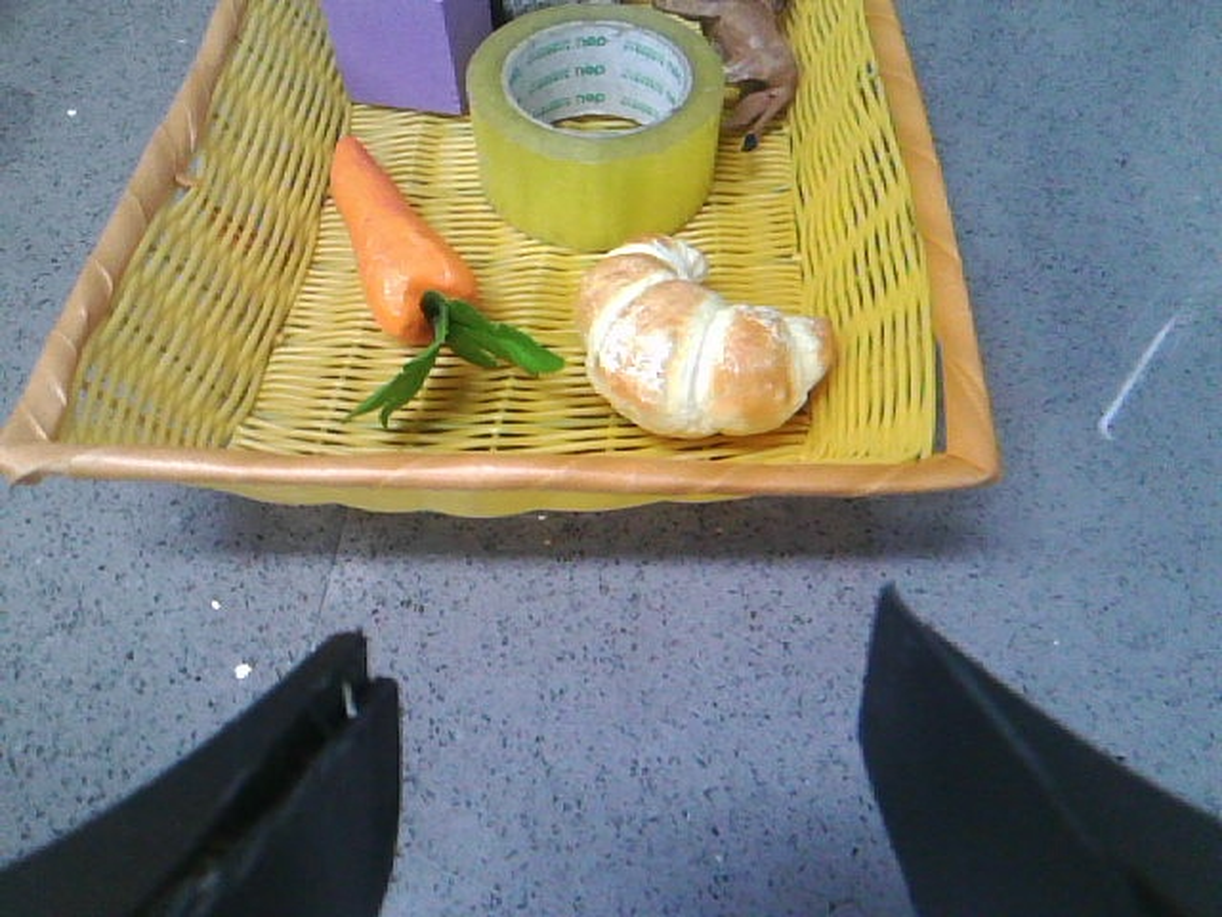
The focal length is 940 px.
Find the true width of the croissant. Roughly is fine.
Answer:
52 mm
Say which is nearer to the lens: the carrot or the purple box.
Answer:
The carrot sits closer.
What is the longest dimension of the croissant? Roughly is fine.
Answer:
Approximately 89 mm.
Of the croissant and the yellow basket, which lies nearer to the camera?
Answer:
the yellow basket
